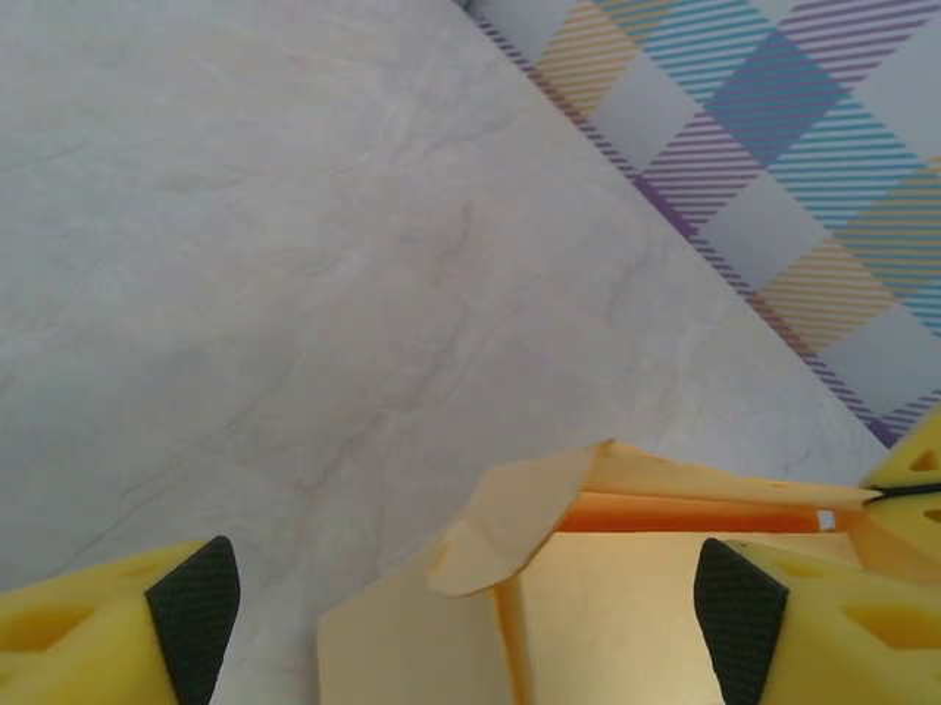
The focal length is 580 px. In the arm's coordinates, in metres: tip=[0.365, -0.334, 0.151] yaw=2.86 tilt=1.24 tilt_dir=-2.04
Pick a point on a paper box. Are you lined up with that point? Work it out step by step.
Paper box: at (631, 602)
Where the gripper would land if lowered vertically: below the image
Offset right in the image ≈ 0.052 m
Offset up in the image ≈ 0.009 m
Image right, in the arm's axes = (cos(yaw), sin(yaw)) = (cos(2.86), sin(2.86)) = (-0.961, 0.278)
Image up, in the arm's axes = (-sin(yaw), cos(yaw)) = (-0.278, -0.961)
Move = offset right × image right + offset up × image up = 0.052 × (-0.961, 0.278) + 0.009 × (-0.278, -0.961) = (-0.052, 0.006) m
Goal = tip + move = (0.365, -0.334) + (-0.052, 0.006) = (0.313, -0.328) m
Length of the move = √((-0.052)² + 0.006²) = 0.052 m
Lined up (within 0.02 m)? 0.052 ≥ 0.02, so no
